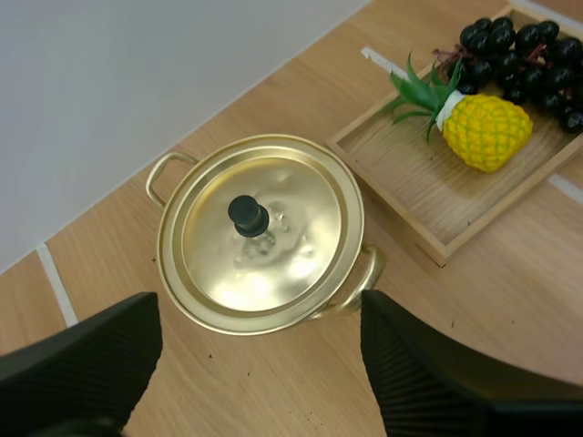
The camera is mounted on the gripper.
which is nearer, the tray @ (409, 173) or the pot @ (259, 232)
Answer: The pot, I think.
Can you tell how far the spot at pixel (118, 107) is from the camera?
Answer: Maybe 14 in.
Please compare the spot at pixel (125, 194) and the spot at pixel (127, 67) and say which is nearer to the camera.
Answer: The spot at pixel (127, 67) is closer.
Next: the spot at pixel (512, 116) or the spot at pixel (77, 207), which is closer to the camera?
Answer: That would be the spot at pixel (512, 116).
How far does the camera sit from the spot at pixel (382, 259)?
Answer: About 9 in.
